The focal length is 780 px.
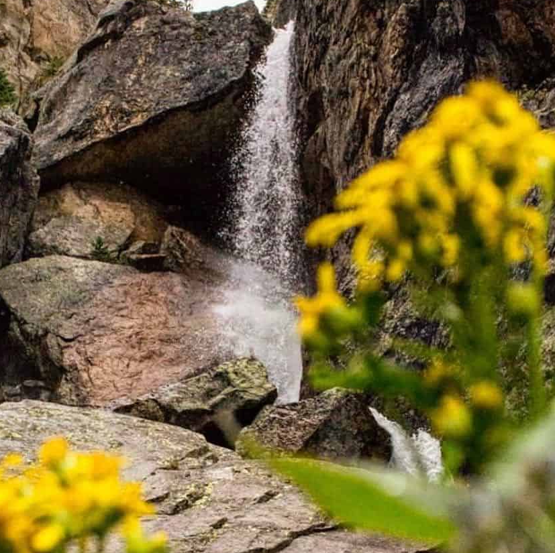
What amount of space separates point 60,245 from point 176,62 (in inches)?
260

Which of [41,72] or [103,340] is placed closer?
[103,340]

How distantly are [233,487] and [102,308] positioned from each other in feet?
39.6

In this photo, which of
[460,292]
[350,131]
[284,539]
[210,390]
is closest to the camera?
[460,292]

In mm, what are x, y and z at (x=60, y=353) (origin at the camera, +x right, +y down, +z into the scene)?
(-5102, 1809, 18198)

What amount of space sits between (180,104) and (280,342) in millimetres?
7748

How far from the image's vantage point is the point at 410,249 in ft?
2.55

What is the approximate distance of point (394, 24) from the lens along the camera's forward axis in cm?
1642

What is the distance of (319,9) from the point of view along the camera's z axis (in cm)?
2019

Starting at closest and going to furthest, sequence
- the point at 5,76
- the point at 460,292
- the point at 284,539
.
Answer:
the point at 460,292, the point at 284,539, the point at 5,76

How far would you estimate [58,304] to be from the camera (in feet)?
63.3

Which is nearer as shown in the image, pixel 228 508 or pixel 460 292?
pixel 460 292

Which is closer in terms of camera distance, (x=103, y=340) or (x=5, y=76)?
(x=103, y=340)

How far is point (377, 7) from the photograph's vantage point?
1725 cm

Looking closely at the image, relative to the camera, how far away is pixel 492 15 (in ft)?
45.2

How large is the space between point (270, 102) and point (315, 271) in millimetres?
5429

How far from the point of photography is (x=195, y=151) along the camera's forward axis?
2372 cm

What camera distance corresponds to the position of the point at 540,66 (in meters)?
13.3

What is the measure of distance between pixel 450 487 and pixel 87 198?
23797 millimetres

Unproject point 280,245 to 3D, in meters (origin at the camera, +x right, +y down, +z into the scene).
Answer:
(0.10, -0.92, 23.13)

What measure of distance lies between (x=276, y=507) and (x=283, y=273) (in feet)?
49.7

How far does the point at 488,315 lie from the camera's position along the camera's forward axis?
779mm

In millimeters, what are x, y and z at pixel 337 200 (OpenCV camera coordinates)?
(66, -84, 852)
